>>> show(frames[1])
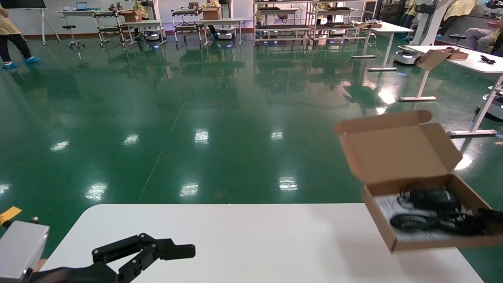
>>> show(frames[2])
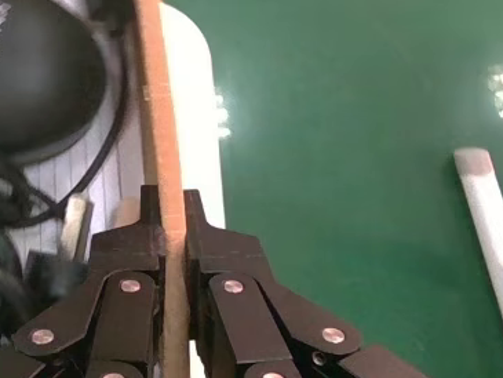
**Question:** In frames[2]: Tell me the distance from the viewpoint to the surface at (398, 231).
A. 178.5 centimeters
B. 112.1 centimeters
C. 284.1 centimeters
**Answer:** B

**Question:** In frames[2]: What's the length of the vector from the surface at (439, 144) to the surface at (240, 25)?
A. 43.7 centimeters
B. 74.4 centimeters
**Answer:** A

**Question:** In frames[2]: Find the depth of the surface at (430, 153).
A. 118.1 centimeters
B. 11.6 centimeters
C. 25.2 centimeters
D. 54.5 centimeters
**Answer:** A

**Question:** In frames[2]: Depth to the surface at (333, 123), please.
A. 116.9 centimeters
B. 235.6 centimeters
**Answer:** A

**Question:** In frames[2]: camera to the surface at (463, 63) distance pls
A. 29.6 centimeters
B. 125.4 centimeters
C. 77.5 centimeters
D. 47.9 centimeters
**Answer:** B

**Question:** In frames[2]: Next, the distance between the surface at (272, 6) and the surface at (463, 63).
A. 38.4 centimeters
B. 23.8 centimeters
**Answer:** A

